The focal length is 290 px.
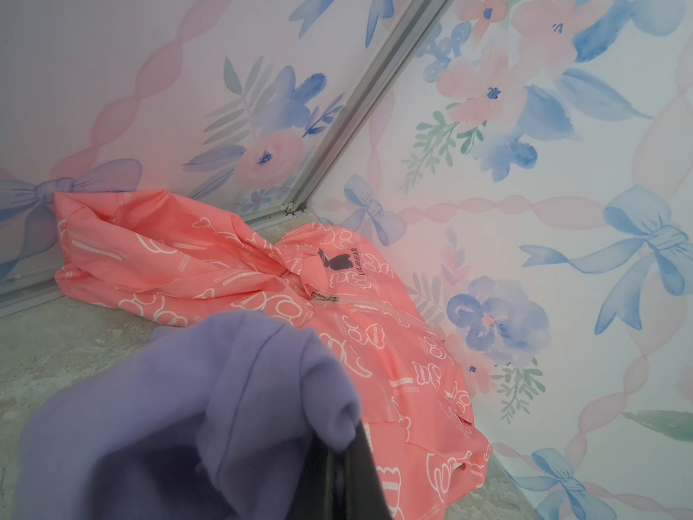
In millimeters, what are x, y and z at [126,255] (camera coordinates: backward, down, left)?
(-275, -4, 214)

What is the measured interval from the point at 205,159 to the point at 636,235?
0.548 meters

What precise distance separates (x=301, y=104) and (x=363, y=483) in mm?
427

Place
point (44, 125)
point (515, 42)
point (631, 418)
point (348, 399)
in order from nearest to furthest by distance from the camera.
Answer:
point (348, 399), point (44, 125), point (515, 42), point (631, 418)

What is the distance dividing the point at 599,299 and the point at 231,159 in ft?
1.775

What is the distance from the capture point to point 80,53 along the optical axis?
7.47 inches

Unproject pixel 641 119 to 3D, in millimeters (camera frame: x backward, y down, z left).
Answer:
(-347, -150, -337)

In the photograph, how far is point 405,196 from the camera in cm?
51.3

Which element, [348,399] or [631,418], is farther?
[631,418]

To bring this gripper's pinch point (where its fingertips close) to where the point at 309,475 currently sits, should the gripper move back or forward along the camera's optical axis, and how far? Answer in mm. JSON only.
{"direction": "back", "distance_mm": 25}

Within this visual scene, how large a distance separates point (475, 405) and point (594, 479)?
0.197 m

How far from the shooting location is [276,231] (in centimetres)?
51.9

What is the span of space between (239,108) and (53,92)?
0.165 metres

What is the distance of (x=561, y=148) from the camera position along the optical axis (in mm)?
390

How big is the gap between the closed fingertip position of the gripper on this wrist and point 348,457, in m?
0.020

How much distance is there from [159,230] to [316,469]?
373mm

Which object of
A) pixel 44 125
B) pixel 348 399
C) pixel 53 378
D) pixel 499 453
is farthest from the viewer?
pixel 499 453

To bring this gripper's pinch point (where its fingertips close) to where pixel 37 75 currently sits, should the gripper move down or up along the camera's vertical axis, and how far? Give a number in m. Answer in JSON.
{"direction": "up", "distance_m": 0.164}

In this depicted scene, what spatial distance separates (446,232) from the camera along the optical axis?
49.4 cm

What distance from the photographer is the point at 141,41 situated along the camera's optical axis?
20.9 cm

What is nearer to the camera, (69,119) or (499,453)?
(69,119)

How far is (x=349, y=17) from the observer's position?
0.340 metres

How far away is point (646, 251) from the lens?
1.239 ft

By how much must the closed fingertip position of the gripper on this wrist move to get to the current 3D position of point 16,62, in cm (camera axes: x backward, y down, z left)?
(-7.8, -16.5, 19.5)

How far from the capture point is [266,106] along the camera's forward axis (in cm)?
35.9

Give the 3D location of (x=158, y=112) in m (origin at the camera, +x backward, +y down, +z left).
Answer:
(-0.262, -0.125, 0.172)

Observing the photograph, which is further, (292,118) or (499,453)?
(499,453)
